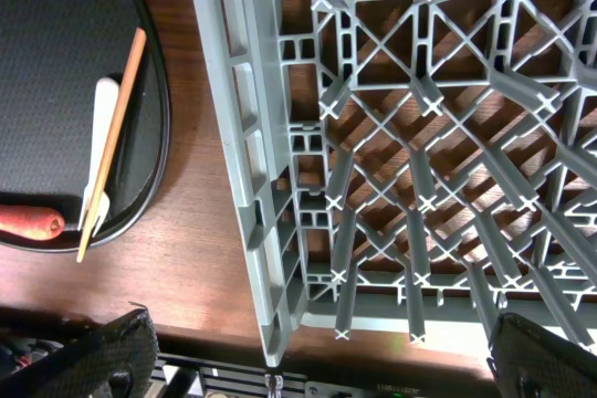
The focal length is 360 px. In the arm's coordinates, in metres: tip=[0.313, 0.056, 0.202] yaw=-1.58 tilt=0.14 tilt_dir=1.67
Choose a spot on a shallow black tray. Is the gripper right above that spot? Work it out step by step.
Shallow black tray: pixel (51, 43)
Where the gripper would land: (362, 136)
Gap right in the picture ≈ -0.255 m
Gap up in the picture ≈ 0.062 m
Picture right, in the arm's axes = (cos(yaw), sin(yaw)) = (cos(-1.58), sin(-1.58)) = (-0.009, -1.000)
Picture up, in the arm's axes = (-sin(yaw), cos(yaw)) = (1.000, -0.009)
Move = gap right · picture right + gap up · picture up = -0.255 · (-0.009, -1.000) + 0.062 · (1.000, -0.009) = (0.064, 0.254) m
New position = tip + move = (0.313, 0.056) + (0.064, 0.254) = (0.377, 0.310) m
Distance to move = √(0.064² + 0.254²) = 0.262 m
Lined up (within 0.02 m)? 0.262 ≥ 0.02, so no
